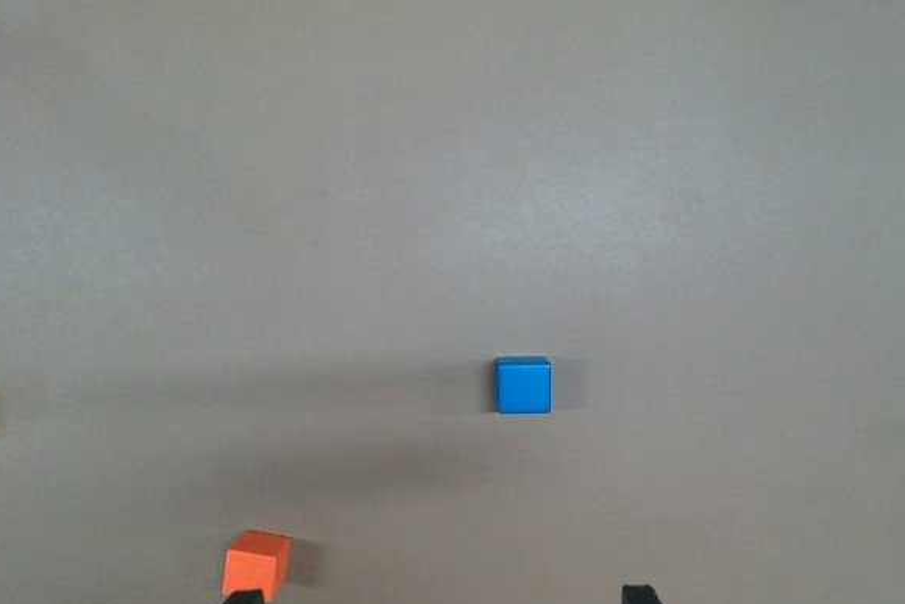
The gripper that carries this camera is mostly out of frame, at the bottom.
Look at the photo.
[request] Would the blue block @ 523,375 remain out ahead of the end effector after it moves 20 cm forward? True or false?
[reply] true
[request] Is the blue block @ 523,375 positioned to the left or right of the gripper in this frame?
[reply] right
